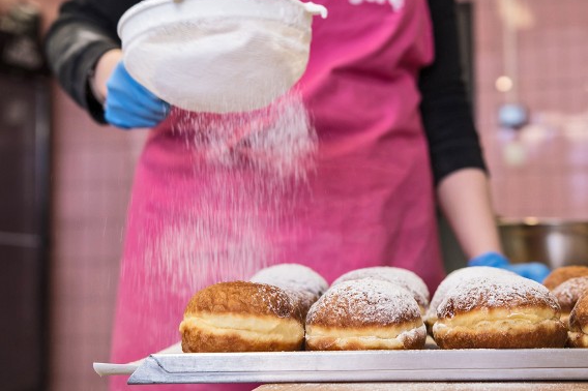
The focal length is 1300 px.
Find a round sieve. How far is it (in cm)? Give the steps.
Position in the image: (217, 47)
Opposite edges: (122, 49), (309, 42)
Size in pixels = √((309 - 122)² + (49 - 42)²) = 187 px
Actual size ≈ 18.1 cm
Distance = focal length × actual size / size in pixels = 1300 × 18.1 / 187 = 125.8 cm
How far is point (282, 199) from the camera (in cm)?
156.6
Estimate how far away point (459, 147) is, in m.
1.787
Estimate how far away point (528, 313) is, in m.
1.158
